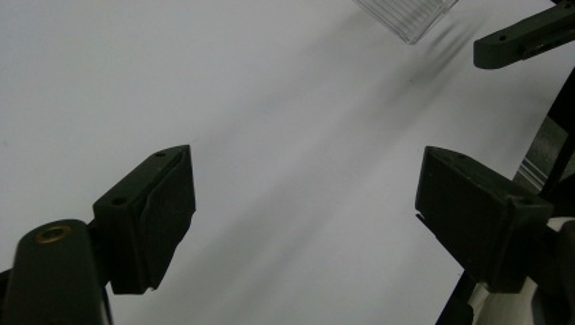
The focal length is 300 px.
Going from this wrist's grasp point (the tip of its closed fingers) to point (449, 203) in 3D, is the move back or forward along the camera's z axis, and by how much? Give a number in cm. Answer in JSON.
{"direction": "back", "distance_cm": 2.6}

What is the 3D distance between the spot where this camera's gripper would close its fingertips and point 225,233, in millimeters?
98

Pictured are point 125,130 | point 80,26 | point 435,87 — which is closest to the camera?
point 125,130

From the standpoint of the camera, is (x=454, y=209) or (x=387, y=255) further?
(x=387, y=255)

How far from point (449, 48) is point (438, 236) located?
288mm

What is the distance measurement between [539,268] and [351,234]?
13.9 centimetres

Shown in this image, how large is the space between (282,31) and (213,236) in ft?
0.616

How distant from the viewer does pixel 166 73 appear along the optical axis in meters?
0.221

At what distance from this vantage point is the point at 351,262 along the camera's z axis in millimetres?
196

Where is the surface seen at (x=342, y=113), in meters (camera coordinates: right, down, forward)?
(0.045, -0.041, 0.243)

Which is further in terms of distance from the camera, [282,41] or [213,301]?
[282,41]

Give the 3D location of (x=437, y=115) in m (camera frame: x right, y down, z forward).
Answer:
(0.135, -0.043, 0.265)

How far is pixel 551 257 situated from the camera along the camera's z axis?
64 millimetres

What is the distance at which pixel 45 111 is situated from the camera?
0.191 metres

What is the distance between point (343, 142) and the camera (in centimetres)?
23.2

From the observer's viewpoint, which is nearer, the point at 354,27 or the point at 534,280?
the point at 534,280

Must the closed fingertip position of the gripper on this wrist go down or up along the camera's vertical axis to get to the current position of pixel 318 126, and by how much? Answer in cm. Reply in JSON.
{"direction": "up", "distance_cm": 3.0}

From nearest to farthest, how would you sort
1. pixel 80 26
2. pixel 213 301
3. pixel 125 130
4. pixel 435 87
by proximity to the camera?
pixel 213 301, pixel 125 130, pixel 80 26, pixel 435 87

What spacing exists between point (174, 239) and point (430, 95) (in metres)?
0.265

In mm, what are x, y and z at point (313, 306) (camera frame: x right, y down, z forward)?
(16, 88, 179)

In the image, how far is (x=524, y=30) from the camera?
14.5 cm

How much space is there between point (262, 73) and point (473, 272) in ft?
0.673

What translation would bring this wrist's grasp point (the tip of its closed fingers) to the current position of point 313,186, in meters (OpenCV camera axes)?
(0.009, 0.015, 0.100)

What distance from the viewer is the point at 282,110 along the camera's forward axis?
231 mm

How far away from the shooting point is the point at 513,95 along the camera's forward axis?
0.298 metres

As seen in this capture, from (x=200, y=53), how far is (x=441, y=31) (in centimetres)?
25.5

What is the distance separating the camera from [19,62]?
0.200 m
